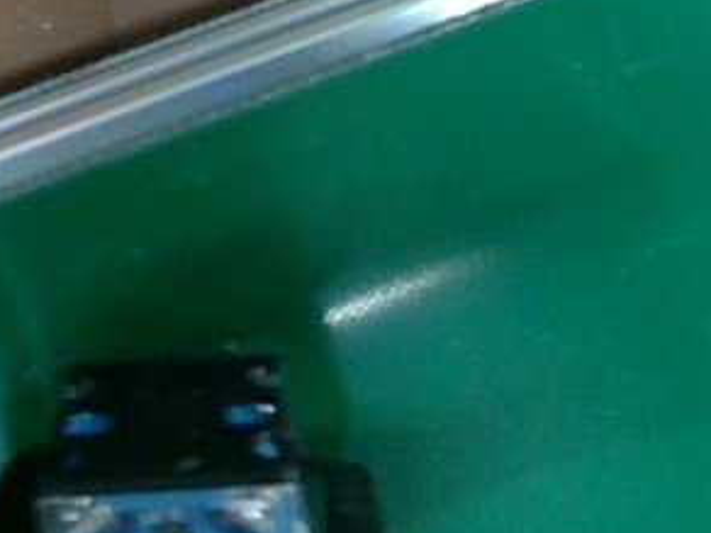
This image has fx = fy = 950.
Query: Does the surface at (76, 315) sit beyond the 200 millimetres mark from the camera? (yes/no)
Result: no
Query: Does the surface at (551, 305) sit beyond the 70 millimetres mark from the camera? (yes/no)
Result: yes
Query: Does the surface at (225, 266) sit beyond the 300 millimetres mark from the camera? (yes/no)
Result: no
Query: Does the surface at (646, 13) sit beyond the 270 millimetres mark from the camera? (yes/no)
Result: no
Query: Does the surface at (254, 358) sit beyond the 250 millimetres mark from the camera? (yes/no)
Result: no
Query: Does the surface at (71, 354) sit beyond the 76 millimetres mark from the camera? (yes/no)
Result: yes
